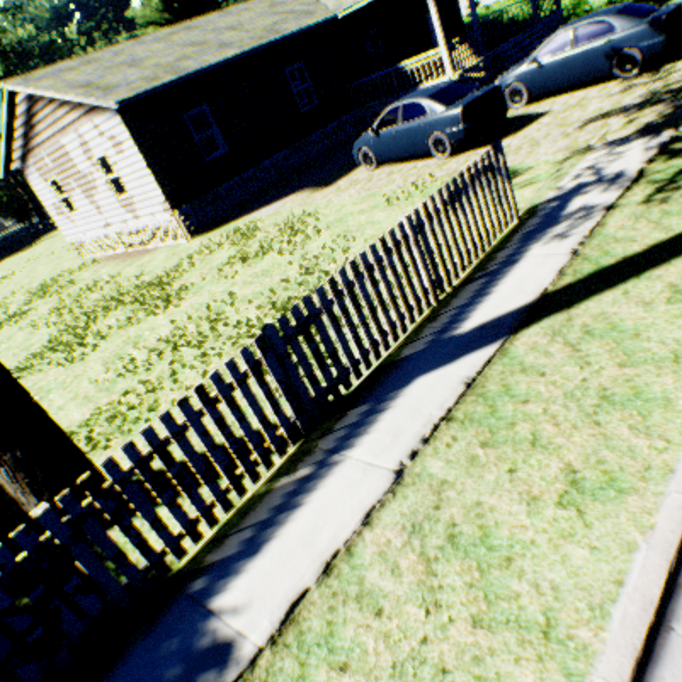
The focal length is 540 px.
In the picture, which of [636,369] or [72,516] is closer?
[72,516]

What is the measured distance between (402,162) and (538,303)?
11101mm

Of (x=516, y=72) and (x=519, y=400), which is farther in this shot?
(x=516, y=72)

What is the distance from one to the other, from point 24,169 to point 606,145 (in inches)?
917

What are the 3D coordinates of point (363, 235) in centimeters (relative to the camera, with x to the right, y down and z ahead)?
(47, -217, 1147)

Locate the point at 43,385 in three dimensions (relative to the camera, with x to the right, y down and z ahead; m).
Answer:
(-6.15, 0.94, 11.32)

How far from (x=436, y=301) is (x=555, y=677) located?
5.07 metres

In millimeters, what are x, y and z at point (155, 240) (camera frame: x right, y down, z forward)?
(-6814, -3641, 20313)

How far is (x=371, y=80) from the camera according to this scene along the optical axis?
24418 millimetres

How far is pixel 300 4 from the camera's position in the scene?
23744 millimetres

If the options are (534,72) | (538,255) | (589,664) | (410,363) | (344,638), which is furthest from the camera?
(534,72)

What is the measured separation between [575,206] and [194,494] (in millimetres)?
6708

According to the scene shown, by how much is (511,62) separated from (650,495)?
2211cm

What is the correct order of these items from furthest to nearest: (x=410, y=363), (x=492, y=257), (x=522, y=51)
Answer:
(x=522, y=51) → (x=492, y=257) → (x=410, y=363)

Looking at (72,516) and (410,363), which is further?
(410,363)

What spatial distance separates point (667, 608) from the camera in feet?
9.88

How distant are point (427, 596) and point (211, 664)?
1611 mm

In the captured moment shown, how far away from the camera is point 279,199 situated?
61.8 feet

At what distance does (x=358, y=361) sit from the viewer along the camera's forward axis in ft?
20.9

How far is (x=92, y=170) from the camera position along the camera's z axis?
20030 mm

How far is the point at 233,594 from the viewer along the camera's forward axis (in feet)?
13.9

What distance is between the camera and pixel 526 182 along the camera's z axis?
1026cm

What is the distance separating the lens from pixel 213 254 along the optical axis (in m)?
15.6
